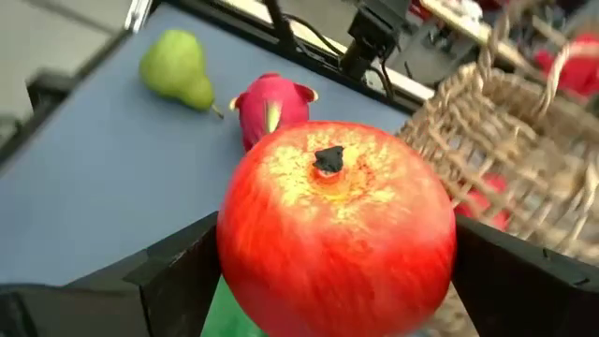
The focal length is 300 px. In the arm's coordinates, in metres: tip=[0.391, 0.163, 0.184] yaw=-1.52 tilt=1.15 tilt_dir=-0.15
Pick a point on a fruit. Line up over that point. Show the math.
Fruit: pixel (338, 229)
Going straight down, the gripper lands at: (330, 221)
Offset right in the picture ~ -0.015 m (as if seen from straight overhead; perspective puts the point's pixel right of the landing spot)
Offset up in the picture ~ -0.023 m
Picture right, in the arm's axes = (cos(yaw), sin(yaw)) = (cos(-1.52), sin(-1.52)) = (0.051, -0.999)
Picture up, in the arm's axes = (-sin(yaw), cos(yaw)) = (0.999, 0.051)
Move = offset right * picture right + offset up * picture up = -0.015 * (0.051, -0.999) + (-0.023) * (0.999, 0.051) = (-0.024, 0.014) m
Target = tip + move = (0.391, 0.163) + (-0.024, 0.014) = (0.367, 0.177) m
Length of the move = sqrt((-0.024)**2 + 0.014**2) = 0.028 m
Lined up before moving (within 0.02 m)? 0.028 >= 0.02, so no
